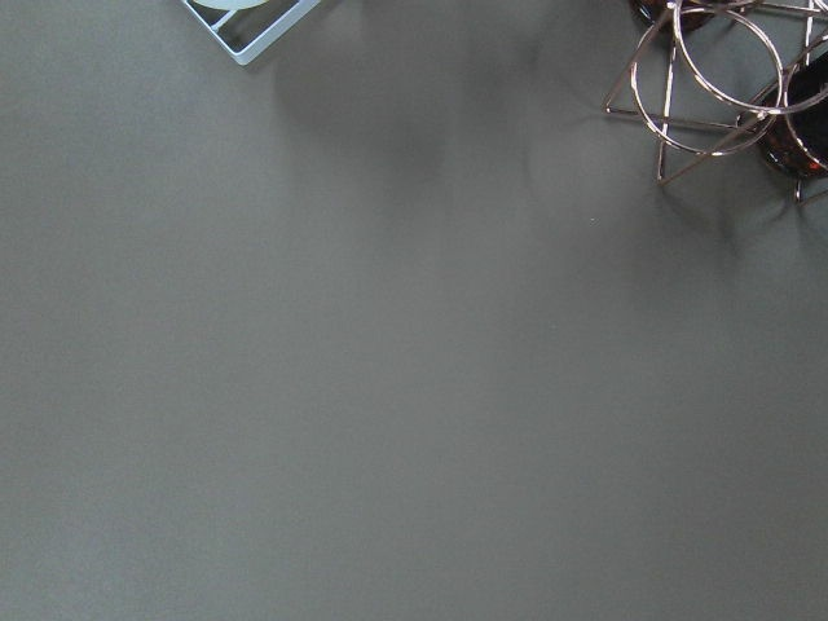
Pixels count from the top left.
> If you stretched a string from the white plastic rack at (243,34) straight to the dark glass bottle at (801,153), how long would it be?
0.350 m
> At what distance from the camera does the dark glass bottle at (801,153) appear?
0.347 m
